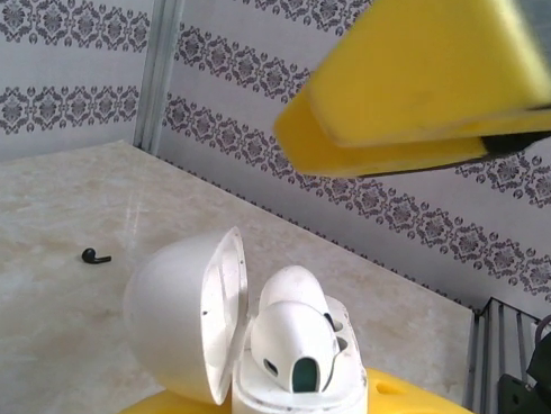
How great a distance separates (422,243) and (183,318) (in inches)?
28.93

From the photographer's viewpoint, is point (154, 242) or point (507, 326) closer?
point (154, 242)

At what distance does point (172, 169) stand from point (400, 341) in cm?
51.1

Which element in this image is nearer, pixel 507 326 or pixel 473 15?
pixel 473 15

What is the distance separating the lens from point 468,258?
718 millimetres

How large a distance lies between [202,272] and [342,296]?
1.805ft

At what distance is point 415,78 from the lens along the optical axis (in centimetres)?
7.6

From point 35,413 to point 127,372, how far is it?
77 mm

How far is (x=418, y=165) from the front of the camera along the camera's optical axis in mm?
127

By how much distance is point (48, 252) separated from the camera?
0.51 m

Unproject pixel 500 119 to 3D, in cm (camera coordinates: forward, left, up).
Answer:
(7.5, -3.9, 1.5)

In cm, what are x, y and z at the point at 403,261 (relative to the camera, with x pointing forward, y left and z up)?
(76.9, -22.6, -9.6)

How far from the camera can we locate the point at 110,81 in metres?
0.81

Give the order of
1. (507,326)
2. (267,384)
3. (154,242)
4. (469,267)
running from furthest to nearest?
(469,267) > (507,326) > (154,242) > (267,384)

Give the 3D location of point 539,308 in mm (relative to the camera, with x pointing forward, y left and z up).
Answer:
(685, -427, -164)

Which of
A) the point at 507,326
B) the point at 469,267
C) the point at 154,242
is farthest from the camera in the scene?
the point at 469,267

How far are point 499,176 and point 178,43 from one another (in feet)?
2.04

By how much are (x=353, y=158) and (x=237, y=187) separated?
2.546ft

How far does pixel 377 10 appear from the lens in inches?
3.01

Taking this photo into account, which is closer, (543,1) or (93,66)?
(543,1)

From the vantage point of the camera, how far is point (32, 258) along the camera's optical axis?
1.608 feet

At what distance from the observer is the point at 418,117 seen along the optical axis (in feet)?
0.25

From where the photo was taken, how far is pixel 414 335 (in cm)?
55.7
